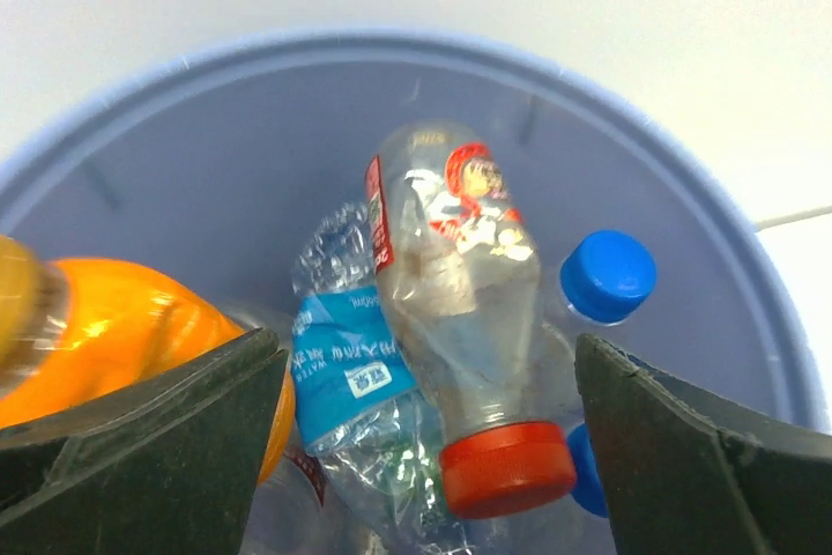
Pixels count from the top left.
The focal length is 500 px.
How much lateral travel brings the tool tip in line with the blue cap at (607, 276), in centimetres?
Roughly 5.9 centimetres to the right.
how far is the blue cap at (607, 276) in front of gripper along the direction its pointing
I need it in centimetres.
About 2.5 centimetres along the axis.
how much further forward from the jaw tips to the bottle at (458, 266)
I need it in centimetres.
Approx. 3.4 centimetres.
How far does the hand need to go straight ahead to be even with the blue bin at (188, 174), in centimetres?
6.6 centimetres ahead.
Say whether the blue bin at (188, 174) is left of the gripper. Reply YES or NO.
YES.
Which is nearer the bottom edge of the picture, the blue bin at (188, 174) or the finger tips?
The finger tips are nearer the bottom of the picture than the blue bin at (188, 174).
